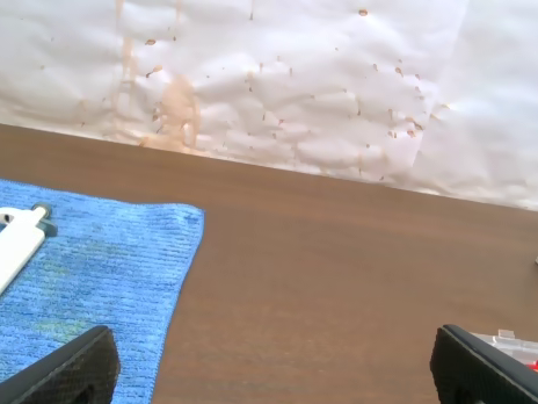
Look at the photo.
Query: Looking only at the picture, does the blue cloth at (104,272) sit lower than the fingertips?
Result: No.
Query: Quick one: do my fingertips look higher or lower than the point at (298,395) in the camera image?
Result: Higher.
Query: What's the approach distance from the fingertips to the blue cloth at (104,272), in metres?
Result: 0.202 metres.
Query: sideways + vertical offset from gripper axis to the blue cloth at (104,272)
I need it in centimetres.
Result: Left 16.2 centimetres, down 13.1 centimetres.
